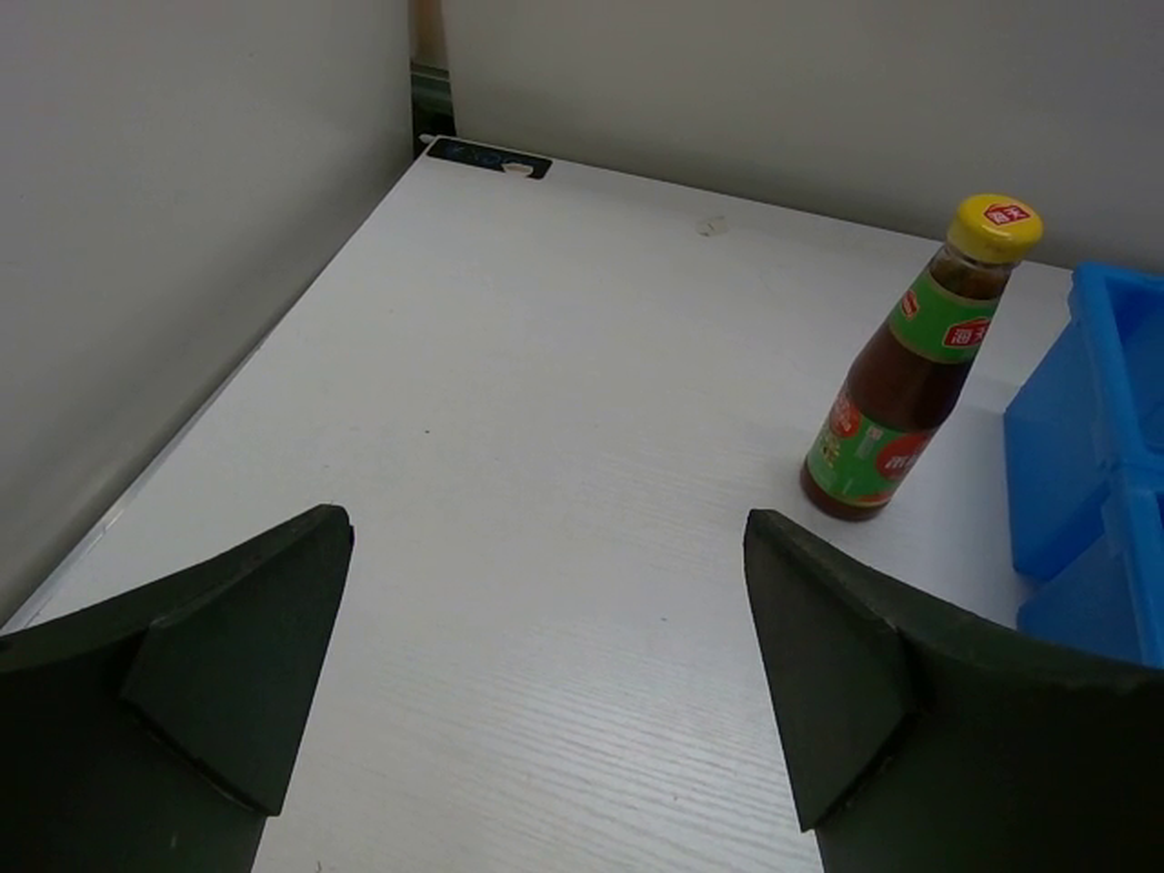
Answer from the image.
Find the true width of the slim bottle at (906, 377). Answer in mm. I'd estimate 44 mm.
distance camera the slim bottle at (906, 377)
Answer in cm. Around 33.2 cm.
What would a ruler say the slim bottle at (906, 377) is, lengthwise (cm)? About 18.9 cm.
